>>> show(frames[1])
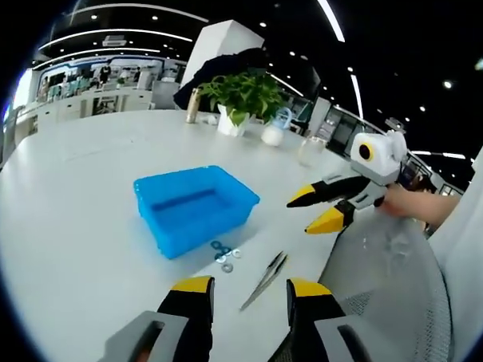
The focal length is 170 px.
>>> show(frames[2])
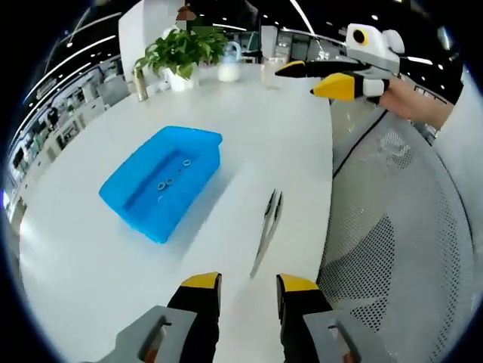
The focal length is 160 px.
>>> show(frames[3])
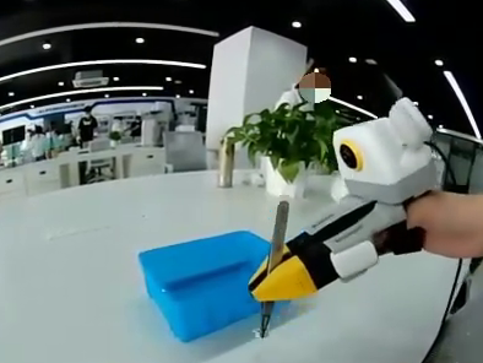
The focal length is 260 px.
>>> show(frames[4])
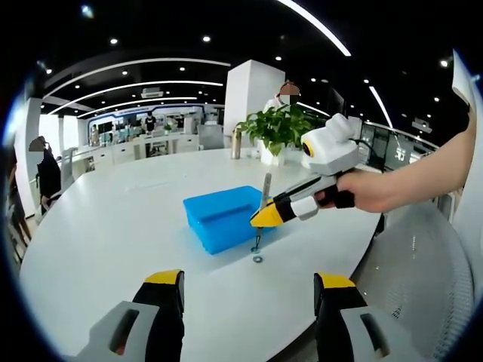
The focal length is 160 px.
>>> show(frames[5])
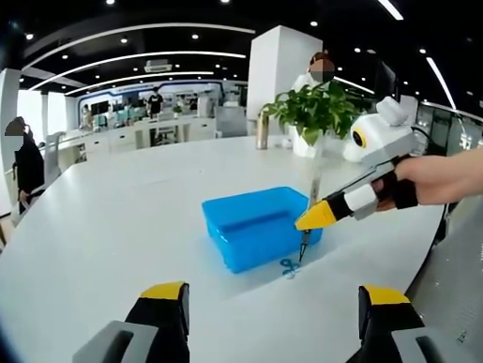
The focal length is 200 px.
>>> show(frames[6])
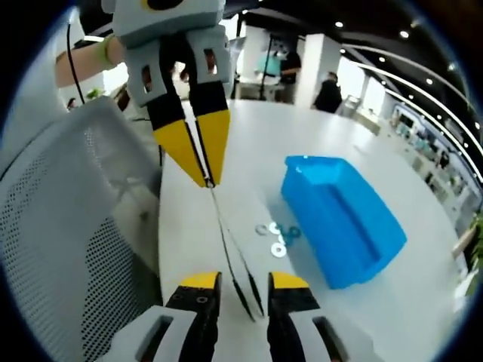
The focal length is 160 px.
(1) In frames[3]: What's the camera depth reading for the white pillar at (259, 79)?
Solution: 3.036 m
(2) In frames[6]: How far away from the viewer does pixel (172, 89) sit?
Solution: 0.082 m
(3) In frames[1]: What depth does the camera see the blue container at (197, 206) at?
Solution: 0.295 m
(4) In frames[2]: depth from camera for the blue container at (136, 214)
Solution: 0.190 m
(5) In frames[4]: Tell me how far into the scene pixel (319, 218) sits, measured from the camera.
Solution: 0.379 m
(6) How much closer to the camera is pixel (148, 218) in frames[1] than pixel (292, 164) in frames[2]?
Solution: 0.076 m
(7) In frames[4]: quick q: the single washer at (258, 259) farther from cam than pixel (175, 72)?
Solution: nope
